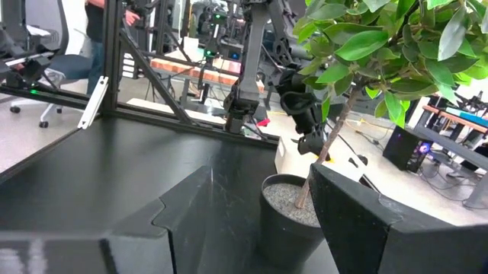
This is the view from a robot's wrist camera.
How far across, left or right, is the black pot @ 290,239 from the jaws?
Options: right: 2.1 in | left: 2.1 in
right: 2.1 in
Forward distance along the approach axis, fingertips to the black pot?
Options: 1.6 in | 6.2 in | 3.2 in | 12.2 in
6.2 in
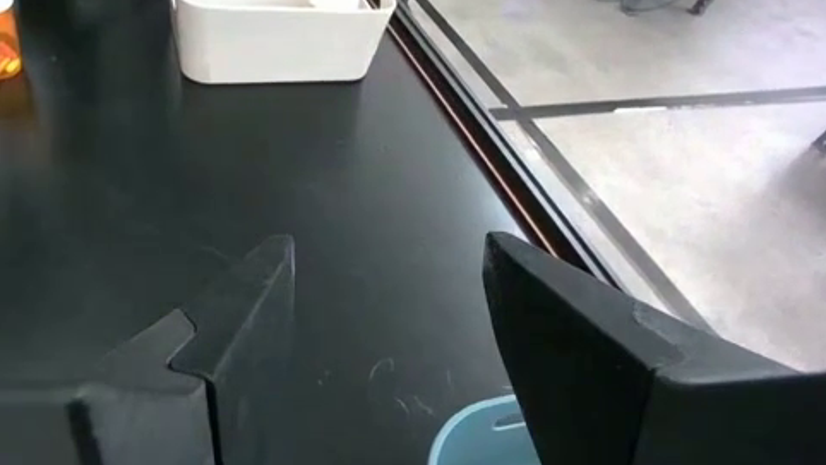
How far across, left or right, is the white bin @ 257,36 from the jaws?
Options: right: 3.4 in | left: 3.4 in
left: 3.4 in
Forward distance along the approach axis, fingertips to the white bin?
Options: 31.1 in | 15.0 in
15.0 in
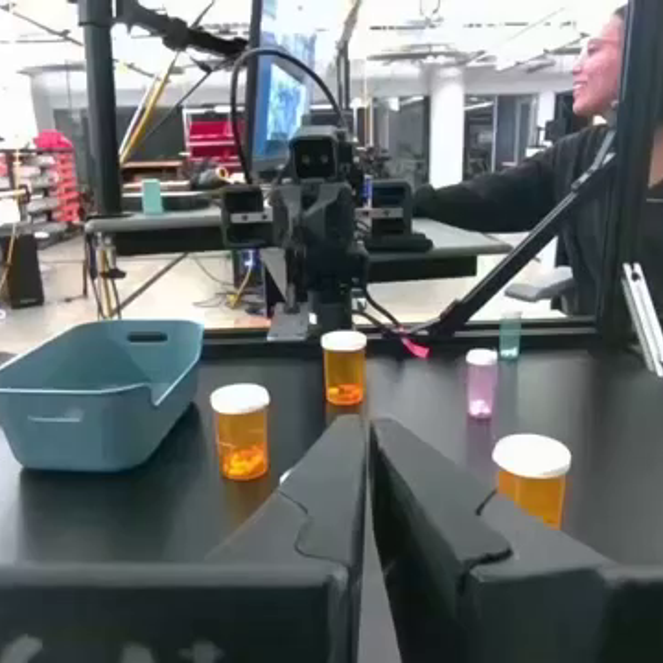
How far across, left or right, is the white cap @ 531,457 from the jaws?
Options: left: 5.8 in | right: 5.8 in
right: 5.8 in
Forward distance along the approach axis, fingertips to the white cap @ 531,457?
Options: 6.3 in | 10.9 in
10.9 in
